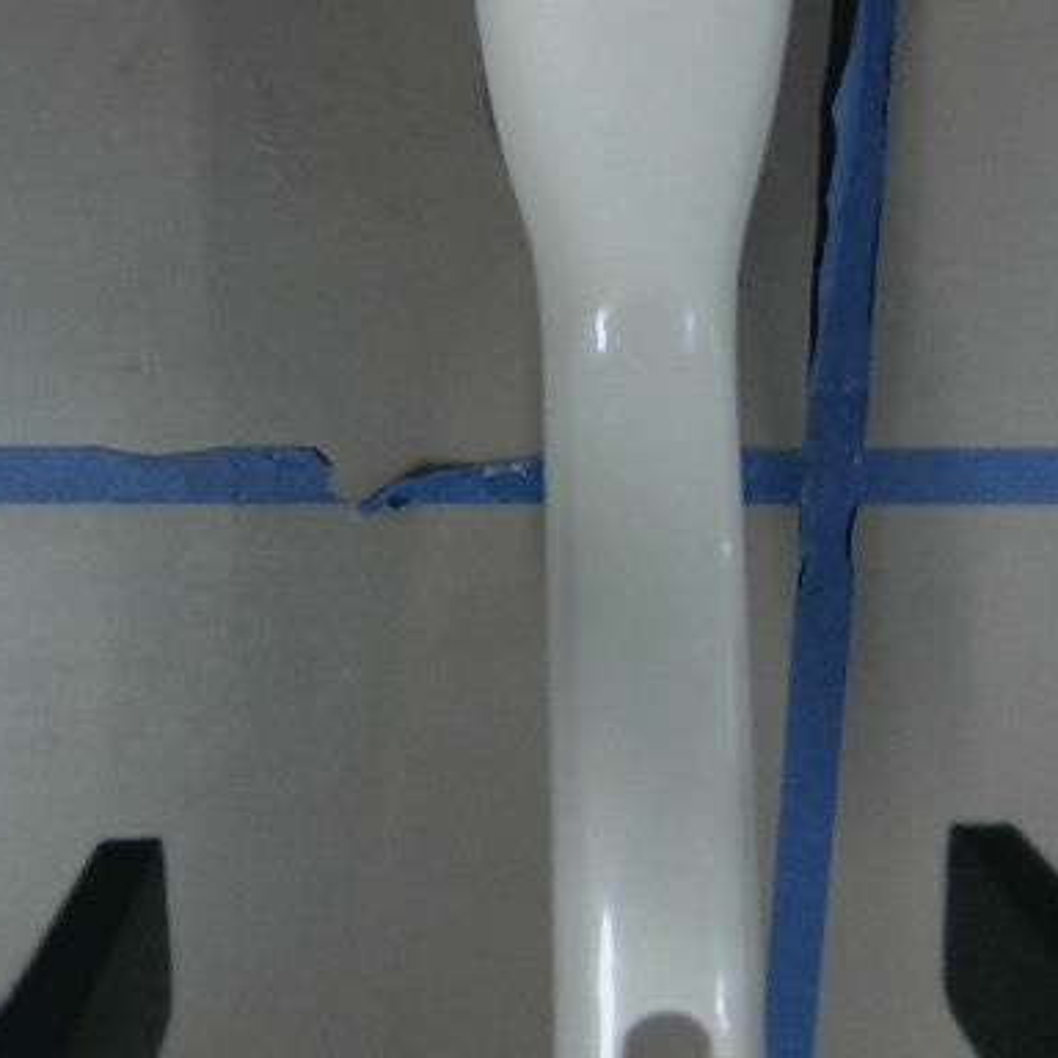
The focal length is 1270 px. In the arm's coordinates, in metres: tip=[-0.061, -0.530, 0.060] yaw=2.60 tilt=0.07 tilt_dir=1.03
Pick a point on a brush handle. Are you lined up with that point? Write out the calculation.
Brush handle: at (654, 422)
Going straight down, the gripper lands at: (552, 867)
Error right in the image ≈ 0.012 m
Error up in the image ≈ 0.058 m
Image right, in the arm's axes = (cos(yaw), sin(yaw)) = (cos(2.60), sin(2.60)) = (-0.857, 0.516)
Image up, in the arm's axes = (-sin(yaw), cos(yaw)) = (-0.516, -0.857)
Move = error right × image right + error up × image up = 0.012 × (-0.857, 0.516) + 0.058 × (-0.516, -0.857) = (-0.040, -0.044) m
Goal = tip + move = (-0.061, -0.530) + (-0.040, -0.044) = (-0.101, -0.574) m
Distance to move = √((-0.040)² + (-0.044)²) = 0.059 m
Lined up (within 0.02 m)? 0.059 ≥ 0.02, so no
